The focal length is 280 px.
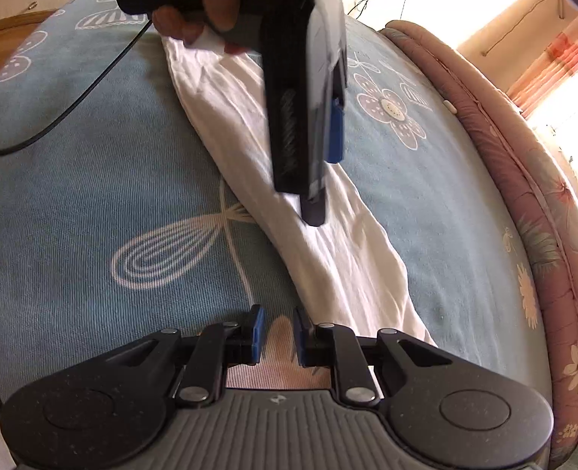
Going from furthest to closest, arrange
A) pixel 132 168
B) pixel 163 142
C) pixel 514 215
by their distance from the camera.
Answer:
pixel 514 215 → pixel 163 142 → pixel 132 168

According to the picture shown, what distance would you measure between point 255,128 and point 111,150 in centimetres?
12.0

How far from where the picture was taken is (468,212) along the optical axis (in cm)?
39.9

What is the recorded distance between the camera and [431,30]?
1.396 metres

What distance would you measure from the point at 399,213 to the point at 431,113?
0.429 metres

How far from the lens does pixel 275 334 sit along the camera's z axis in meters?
0.167

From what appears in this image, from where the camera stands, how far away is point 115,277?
0.137 metres

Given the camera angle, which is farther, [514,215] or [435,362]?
[514,215]

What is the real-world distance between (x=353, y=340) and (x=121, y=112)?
0.230 meters

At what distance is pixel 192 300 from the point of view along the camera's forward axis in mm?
152

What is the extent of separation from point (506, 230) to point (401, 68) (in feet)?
1.667

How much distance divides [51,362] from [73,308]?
3.4 cm

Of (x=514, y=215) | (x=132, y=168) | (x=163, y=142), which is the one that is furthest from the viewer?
(x=514, y=215)

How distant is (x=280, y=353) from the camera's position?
16.2 cm

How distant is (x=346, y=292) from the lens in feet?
0.674

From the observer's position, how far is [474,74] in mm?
696

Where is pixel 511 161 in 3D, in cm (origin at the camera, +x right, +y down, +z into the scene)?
(63.0, -21.4, 59.2)

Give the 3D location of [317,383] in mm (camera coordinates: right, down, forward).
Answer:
(19, 96, 166)

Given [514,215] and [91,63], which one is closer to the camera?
[91,63]

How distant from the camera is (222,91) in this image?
239 millimetres

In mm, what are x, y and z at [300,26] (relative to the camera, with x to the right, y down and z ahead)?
(5, -73, 79)

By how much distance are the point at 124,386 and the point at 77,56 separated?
33.0cm

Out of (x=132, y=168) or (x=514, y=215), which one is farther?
(x=514, y=215)
